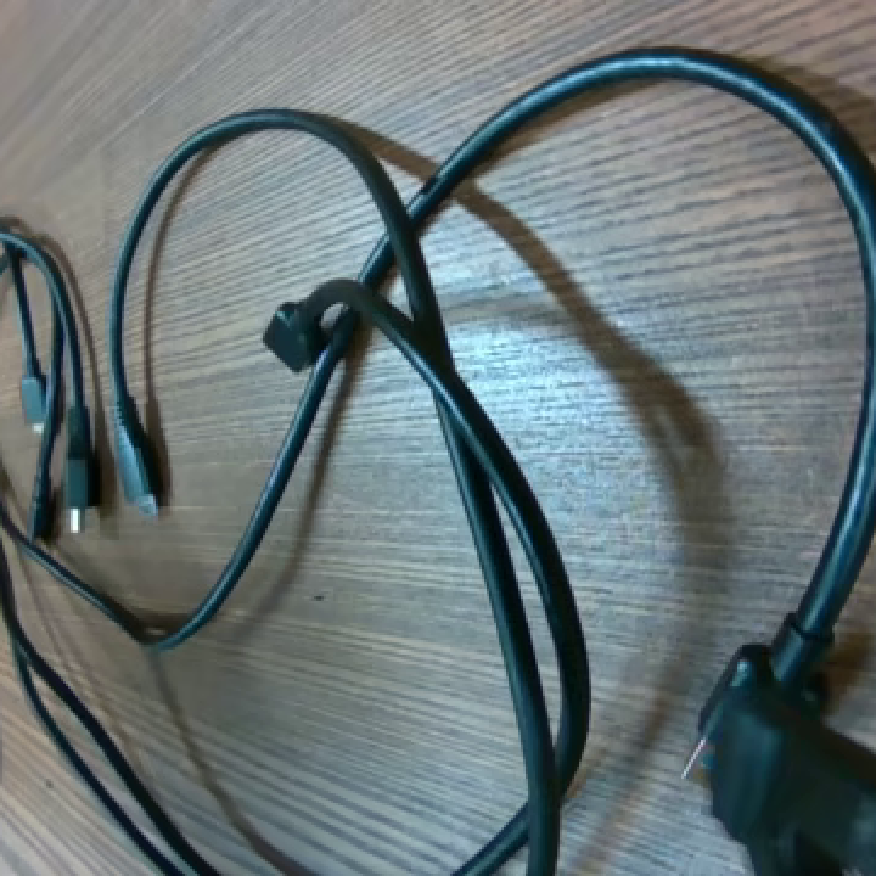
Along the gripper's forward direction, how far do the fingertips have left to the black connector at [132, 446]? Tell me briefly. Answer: The axial distance from the jaws to the black connector at [132, 446] is 194 mm.
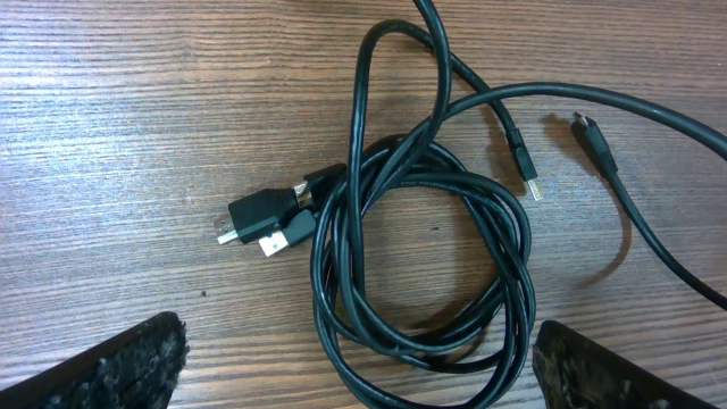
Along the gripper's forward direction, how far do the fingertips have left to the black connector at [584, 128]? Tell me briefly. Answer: The axial distance from the jaws to the black connector at [584, 128] is 138 mm.
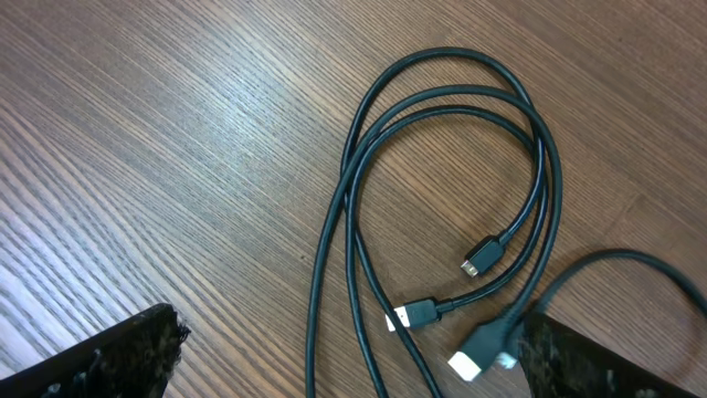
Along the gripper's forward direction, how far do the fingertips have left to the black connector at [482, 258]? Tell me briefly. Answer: The axial distance from the jaws to the black connector at [482, 258] is 106 mm.
